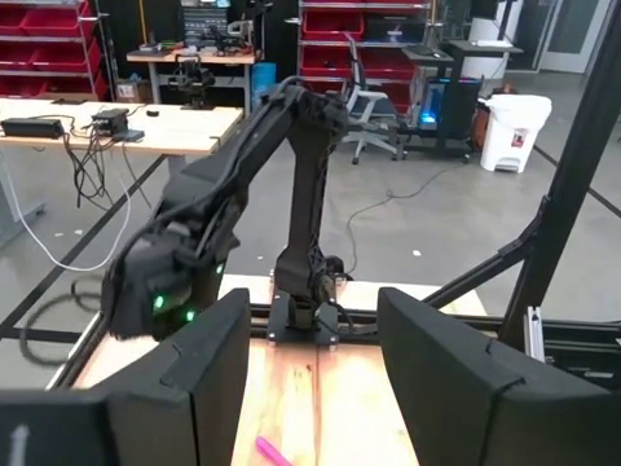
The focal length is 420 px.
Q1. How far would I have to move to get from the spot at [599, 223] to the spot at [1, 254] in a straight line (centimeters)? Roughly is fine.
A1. About 400 cm, straight-line.

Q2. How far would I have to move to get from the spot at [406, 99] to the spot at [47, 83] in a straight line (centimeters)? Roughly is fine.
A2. About 358 cm, straight-line.

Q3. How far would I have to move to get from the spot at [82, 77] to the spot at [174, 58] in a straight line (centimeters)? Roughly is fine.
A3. About 100 cm, straight-line.

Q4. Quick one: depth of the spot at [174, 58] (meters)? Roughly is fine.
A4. 3.66 m or so.

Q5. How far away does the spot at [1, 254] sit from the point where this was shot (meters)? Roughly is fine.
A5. Somewhere near 2.37 m.

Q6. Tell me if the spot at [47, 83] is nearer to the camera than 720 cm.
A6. yes

